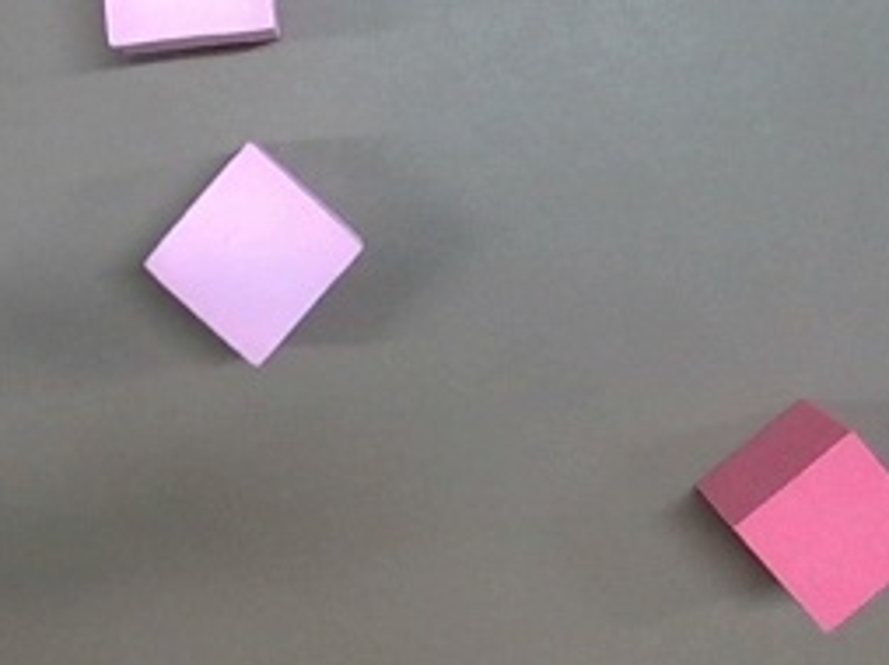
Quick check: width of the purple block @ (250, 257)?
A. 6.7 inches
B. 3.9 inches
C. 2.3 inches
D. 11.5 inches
C

